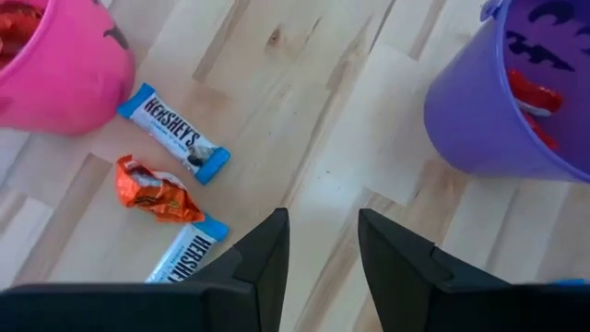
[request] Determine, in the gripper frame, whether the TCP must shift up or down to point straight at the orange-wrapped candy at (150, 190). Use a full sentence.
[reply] In the gripper's own frame, the vertical direction toward the orange-wrapped candy at (150, 190) is down.
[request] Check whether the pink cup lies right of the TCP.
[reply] No.
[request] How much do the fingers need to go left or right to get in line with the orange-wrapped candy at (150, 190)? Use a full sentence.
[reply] Measured left/right from the fingertips, the orange-wrapped candy at (150, 190) sits 120 millimetres to the left.
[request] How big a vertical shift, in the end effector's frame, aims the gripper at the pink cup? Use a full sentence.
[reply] Seen from the wrist camera, the pink cup sits off the gripper axis vertically, at 45 millimetres up.
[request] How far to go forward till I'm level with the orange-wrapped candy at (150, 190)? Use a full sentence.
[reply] Only counting the approach direction, the orange-wrapped candy at (150, 190) is forward of the fingertip plane by 106 millimetres.
